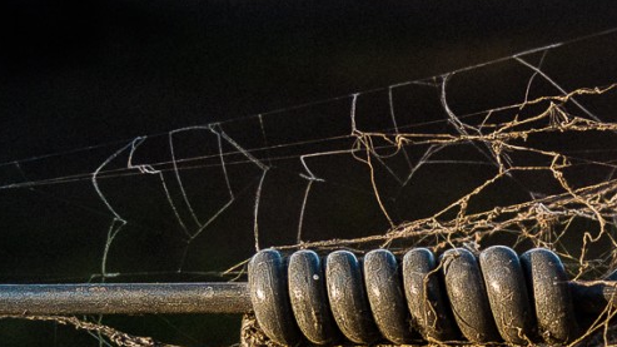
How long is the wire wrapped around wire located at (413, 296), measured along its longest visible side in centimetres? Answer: 3.1 centimetres, roughly.
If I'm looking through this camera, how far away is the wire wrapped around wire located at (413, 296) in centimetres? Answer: Looks like 12.8 centimetres.
